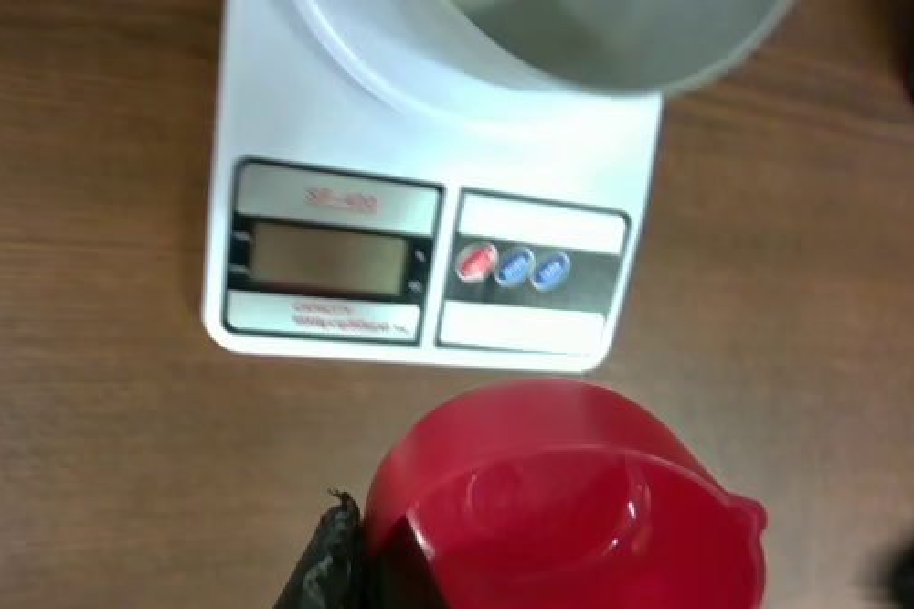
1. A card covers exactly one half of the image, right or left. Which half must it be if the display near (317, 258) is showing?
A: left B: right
B
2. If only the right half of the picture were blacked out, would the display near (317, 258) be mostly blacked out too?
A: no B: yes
A
